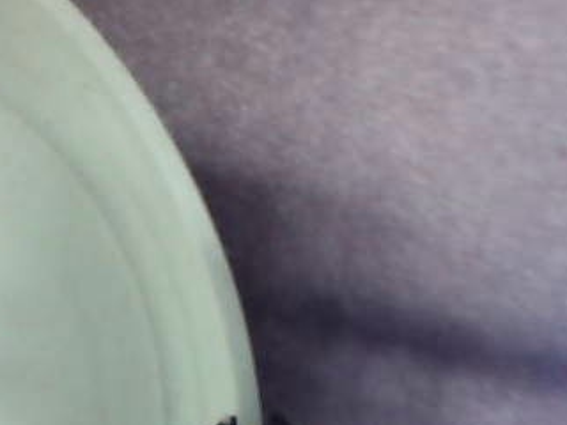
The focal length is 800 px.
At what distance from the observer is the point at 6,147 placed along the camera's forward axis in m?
0.159

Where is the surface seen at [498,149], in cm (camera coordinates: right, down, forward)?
(4.1, -1.2, 15.8)

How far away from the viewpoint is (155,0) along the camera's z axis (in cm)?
17.2

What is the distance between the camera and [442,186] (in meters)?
0.160

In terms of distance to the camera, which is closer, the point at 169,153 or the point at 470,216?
the point at 169,153

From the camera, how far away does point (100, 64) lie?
0.424 feet

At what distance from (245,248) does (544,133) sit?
0.062 metres

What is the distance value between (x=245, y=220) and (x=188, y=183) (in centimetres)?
4.2

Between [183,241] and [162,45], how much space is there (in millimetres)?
59

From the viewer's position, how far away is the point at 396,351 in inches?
6.33

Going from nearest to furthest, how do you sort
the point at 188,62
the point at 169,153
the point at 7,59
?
the point at 169,153 → the point at 7,59 → the point at 188,62

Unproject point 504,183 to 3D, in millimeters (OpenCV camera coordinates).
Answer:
(42, -5, 157)

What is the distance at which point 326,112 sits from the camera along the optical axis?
164mm

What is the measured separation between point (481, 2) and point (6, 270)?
107 mm

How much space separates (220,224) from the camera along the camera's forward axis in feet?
0.552

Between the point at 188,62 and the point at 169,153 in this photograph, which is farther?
the point at 188,62

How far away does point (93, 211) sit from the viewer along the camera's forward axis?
154 mm

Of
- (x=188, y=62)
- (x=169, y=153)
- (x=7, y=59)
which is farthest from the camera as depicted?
(x=188, y=62)

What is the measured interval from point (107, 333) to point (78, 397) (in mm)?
16

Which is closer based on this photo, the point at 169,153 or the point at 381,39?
the point at 169,153

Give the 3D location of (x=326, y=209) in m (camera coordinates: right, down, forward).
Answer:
(0.009, 0.000, 0.164)

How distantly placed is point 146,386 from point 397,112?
2.88 inches

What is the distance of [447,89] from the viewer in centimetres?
16.0
